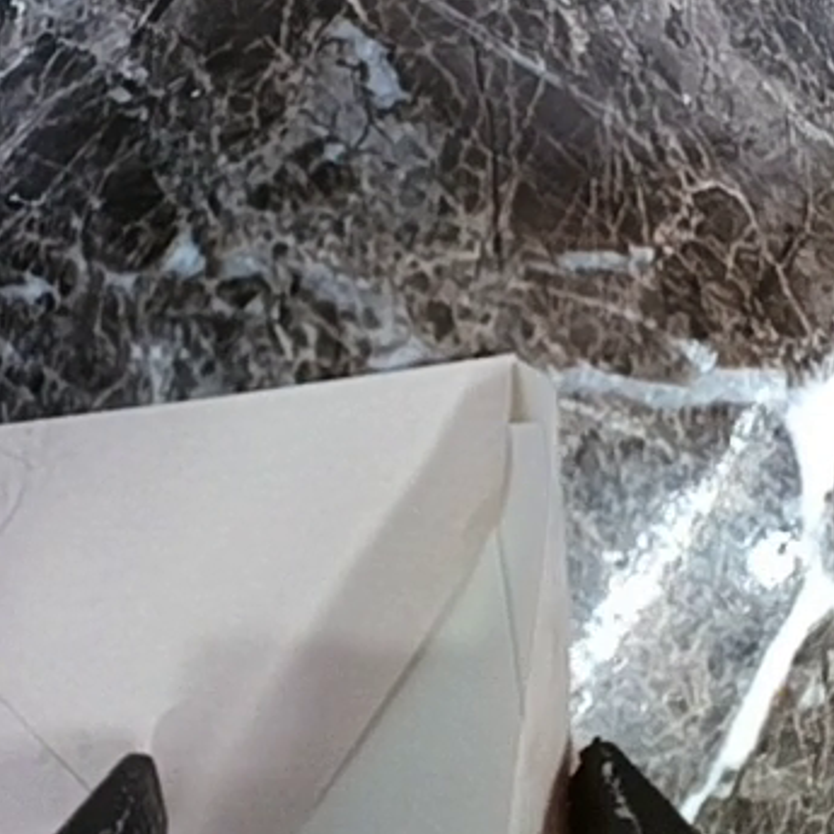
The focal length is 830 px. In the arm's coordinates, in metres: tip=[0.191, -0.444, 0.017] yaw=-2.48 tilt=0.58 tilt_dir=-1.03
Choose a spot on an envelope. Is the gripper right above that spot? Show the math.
Envelope: pixel (293, 591)
Going straight down, the gripper lands at: (369, 783)
Gap right in the picture ≈ -0.010 m
Gap up in the picture ≈ 0.025 m
Picture right, in the arm's axes = (cos(yaw), sin(yaw)) = (cos(-2.48), sin(-2.48)) = (-0.789, -0.614)
Picture up, in the arm's axes = (-sin(yaw), cos(yaw)) = (0.614, -0.789)
Move = gap right · picture right + gap up · picture up = -0.010 · (-0.789, -0.614) + 0.025 · (0.614, -0.789) = (0.023, -0.014) m
New position = tip + move = (0.191, -0.444) + (0.023, -0.014) = (0.214, -0.458) m
Distance to move = √(0.023² + (-0.014)²) = 0.027 m
Lined up (within 0.02 m)? 0.027 ≥ 0.02, so no
